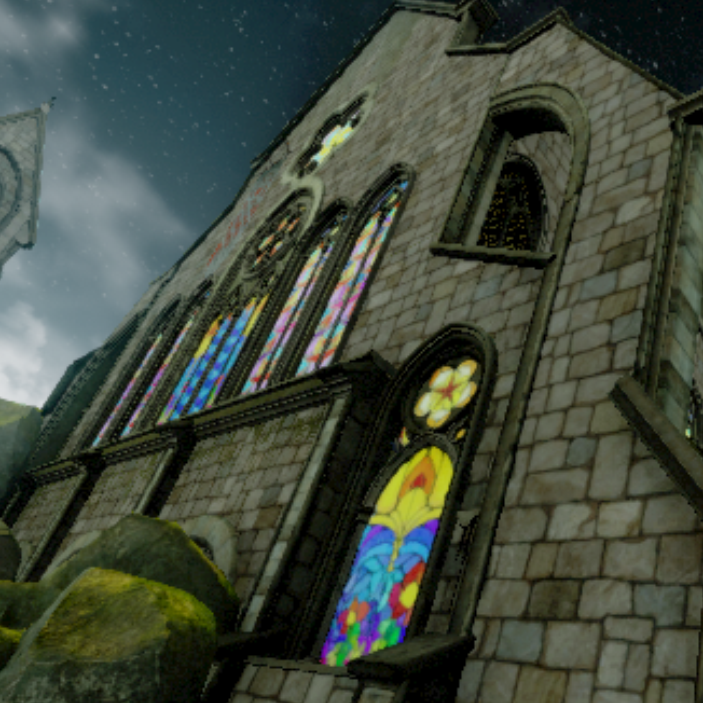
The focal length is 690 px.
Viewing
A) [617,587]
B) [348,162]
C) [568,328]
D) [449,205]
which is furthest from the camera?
[348,162]

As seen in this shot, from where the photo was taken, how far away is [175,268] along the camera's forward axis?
28.3 m

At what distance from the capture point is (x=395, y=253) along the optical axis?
14342 mm

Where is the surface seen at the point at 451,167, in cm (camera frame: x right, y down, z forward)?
(221, -384, 1496)

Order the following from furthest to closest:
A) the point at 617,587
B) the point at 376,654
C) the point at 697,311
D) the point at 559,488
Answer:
the point at 697,311 > the point at 559,488 > the point at 376,654 > the point at 617,587

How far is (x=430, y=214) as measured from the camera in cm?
1427

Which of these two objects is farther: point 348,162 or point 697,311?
point 348,162

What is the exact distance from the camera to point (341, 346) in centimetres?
1334

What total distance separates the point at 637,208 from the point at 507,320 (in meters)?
2.31

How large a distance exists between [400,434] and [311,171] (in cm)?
1513

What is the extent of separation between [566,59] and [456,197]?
350cm

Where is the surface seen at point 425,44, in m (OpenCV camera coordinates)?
(2.46, -9.34, 22.32)

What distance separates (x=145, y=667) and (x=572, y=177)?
8957mm

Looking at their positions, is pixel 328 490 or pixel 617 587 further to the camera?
pixel 328 490

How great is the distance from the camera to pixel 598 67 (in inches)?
494

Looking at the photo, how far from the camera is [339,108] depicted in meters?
25.1

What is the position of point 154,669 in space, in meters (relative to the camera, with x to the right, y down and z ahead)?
(-1.87, 3.08, 6.65)

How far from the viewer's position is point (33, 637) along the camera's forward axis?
23.3 feet

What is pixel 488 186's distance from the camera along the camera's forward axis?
14.1 m

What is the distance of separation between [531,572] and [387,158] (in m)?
13.7

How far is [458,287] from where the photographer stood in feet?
38.1

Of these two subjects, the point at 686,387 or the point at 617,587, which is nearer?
the point at 617,587

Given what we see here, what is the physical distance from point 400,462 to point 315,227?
34.0 feet
